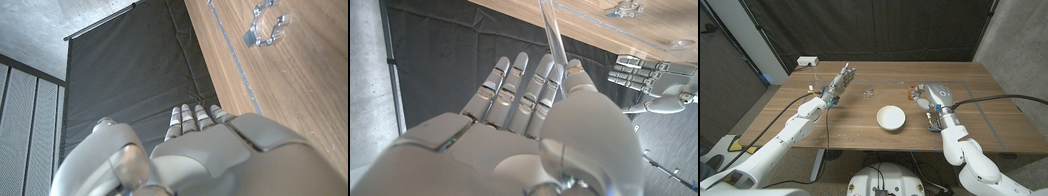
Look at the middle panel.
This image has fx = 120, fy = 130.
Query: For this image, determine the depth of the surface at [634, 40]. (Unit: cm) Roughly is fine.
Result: Around 50 centimeters
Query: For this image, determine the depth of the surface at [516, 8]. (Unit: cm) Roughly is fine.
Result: Around 49 centimeters
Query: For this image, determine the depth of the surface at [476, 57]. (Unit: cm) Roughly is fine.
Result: Around 64 centimeters
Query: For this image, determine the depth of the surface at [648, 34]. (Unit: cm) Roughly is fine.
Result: Around 43 centimeters
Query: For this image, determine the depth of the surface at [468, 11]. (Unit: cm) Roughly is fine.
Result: Around 57 centimeters
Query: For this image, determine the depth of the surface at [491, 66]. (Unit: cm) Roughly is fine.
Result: Around 66 centimeters
